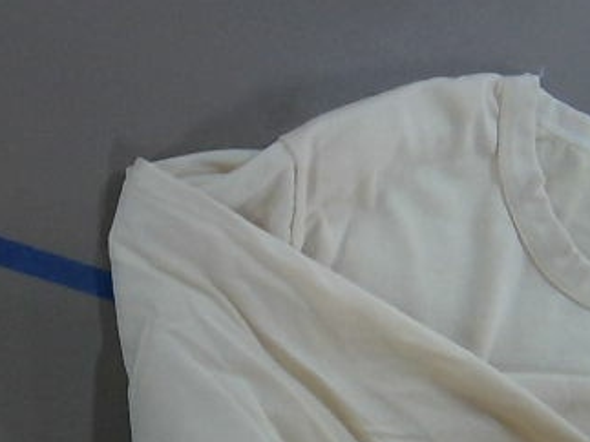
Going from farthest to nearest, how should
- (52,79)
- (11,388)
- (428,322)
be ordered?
(428,322) → (52,79) → (11,388)

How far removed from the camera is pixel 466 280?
0.367m

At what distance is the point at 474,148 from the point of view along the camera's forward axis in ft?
1.250

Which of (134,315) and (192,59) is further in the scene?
(192,59)

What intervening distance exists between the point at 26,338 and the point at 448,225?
0.594 feet

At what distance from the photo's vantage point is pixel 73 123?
0.311m

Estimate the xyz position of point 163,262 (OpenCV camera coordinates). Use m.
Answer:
(-0.048, 0.015, 0.308)

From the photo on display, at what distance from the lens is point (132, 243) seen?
306 mm

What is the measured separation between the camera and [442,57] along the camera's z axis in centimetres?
38.6

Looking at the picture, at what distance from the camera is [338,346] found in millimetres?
333

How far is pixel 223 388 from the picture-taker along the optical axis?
11.70 inches

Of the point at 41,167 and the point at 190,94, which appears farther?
the point at 190,94

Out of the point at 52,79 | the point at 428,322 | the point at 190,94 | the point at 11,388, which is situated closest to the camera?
the point at 11,388

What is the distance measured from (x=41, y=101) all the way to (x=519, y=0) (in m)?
0.226

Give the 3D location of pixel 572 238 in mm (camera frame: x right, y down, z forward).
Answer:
(123, 8, 396)

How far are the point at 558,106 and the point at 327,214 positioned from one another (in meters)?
0.130

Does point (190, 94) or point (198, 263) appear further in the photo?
point (190, 94)

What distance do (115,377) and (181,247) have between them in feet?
0.175

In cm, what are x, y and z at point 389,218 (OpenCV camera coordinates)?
(3.9, -0.1, 35.8)

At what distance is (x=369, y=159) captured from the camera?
1.178 ft

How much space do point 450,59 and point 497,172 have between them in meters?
0.054

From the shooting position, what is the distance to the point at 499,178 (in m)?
0.382

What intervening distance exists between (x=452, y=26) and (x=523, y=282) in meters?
0.117
